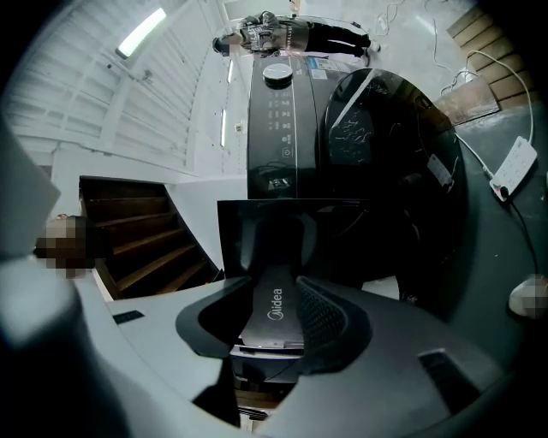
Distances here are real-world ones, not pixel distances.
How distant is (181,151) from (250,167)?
109.30 inches

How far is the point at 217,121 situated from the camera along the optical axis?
3034mm

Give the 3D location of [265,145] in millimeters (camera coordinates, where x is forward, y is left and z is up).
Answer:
(222, 17, 134)

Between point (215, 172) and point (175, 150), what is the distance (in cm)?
151.9

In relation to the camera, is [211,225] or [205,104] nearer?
[211,225]

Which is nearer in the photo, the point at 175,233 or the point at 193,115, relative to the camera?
the point at 175,233

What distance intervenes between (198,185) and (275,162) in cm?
188.7

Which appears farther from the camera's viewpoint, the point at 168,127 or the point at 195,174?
the point at 195,174

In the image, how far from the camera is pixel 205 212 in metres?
1.704

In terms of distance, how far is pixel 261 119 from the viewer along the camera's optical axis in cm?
21.7

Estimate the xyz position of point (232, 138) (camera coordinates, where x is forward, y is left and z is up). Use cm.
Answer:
(368.7, 136.5, 254.8)

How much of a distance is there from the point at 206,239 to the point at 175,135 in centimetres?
197.2

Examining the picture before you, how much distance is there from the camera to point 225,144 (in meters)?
3.421

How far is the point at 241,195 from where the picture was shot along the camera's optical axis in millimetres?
1719

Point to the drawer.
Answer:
[272,309]

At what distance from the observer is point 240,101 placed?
135.73 inches

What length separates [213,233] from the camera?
1.720 m

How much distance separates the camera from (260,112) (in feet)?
0.710
